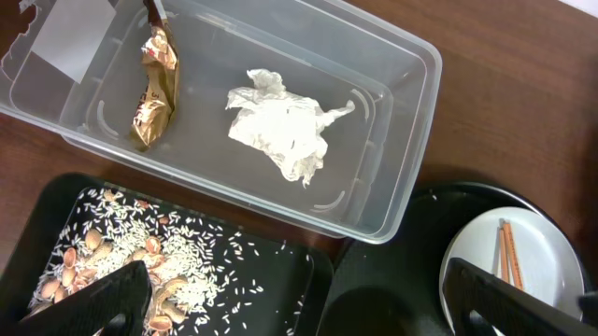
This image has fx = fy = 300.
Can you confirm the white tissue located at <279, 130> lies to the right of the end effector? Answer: No
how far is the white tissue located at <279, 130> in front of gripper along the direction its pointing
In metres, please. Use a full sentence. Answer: The white tissue located at <279, 130> lies ahead of the gripper tips, along the gripper axis, by 0.214 metres.
